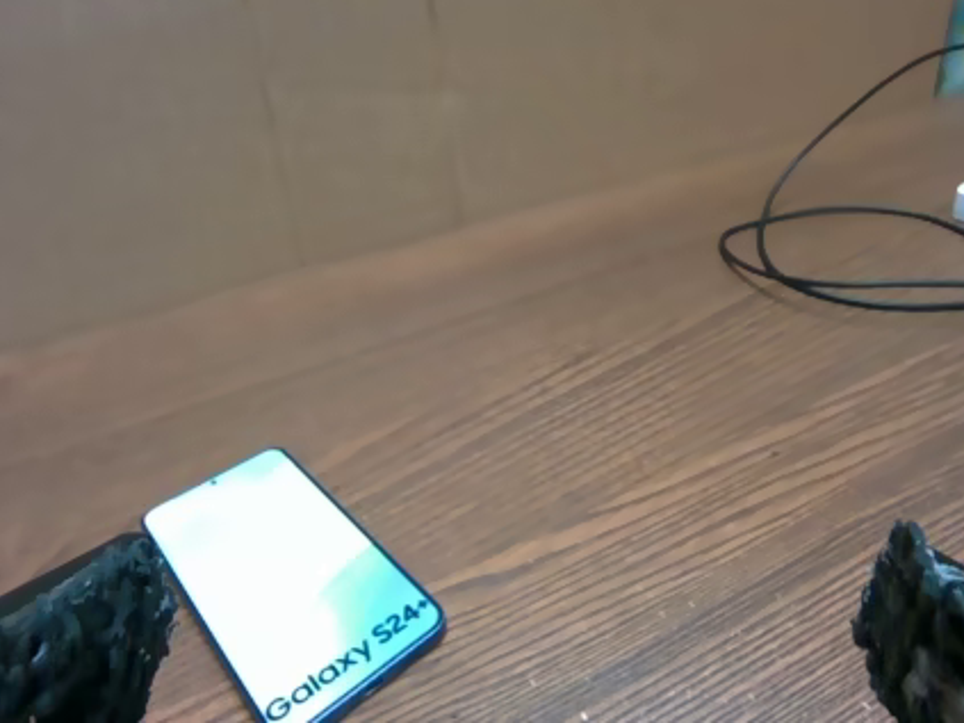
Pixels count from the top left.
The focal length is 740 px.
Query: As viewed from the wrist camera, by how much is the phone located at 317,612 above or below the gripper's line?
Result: Nudge it 0.160 m down.
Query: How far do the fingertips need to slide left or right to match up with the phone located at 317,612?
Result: My estimate is 0.083 m left.
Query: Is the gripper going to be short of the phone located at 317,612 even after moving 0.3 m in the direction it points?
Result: no
